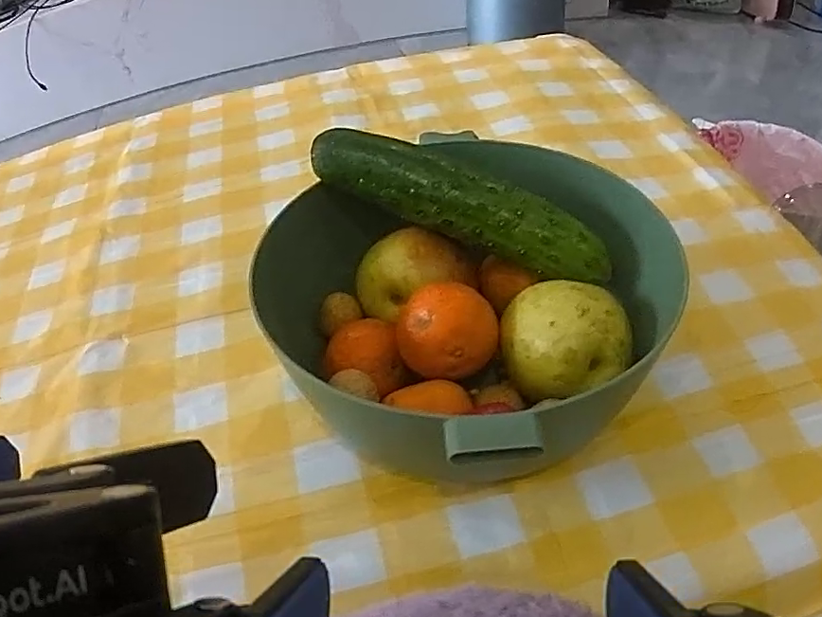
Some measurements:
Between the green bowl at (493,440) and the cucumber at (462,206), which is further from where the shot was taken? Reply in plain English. The cucumber is further.
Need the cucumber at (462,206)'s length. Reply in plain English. It comes to about 6.3 in.
